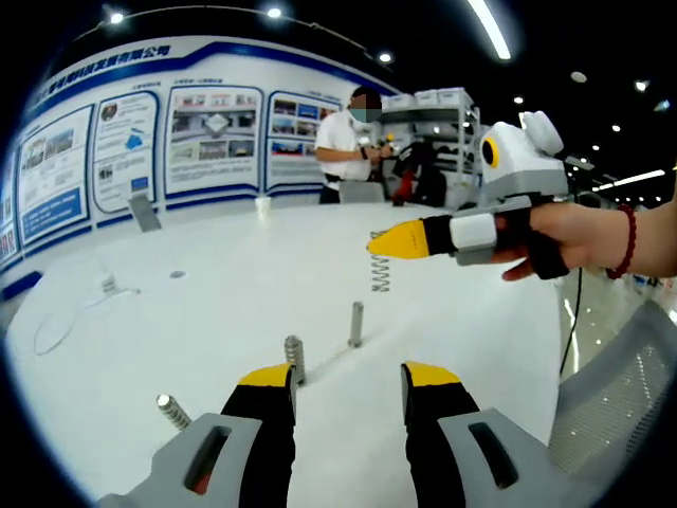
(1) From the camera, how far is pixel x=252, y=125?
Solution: Maybe 178.9 cm.
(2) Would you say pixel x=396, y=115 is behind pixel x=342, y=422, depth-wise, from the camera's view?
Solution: yes
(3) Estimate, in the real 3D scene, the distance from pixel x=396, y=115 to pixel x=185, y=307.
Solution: Best guess: 283.7 cm.
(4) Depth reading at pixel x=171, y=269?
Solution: 39.6 cm.
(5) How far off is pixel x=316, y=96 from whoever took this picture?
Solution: Close to 209.9 cm.
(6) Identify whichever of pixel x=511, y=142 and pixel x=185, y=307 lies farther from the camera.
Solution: pixel x=185, y=307
